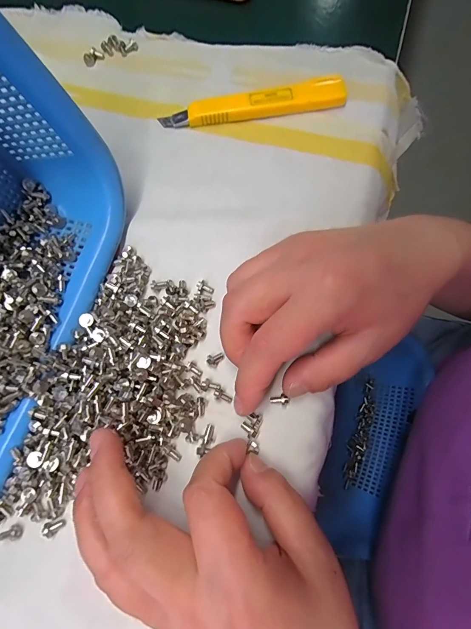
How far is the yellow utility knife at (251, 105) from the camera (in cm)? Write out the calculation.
Edges: (158, 120), (346, 89)
Physical span across the line of sight ≈ 13.7 cm
Span in pixels = √((346 − 158)² + (120 − 89)²) = 191 px
Focal length ≈ 340 px
Depth = focal length × physical span / span in pixels = 340 × 13.7 / 191 = 24.4 cm
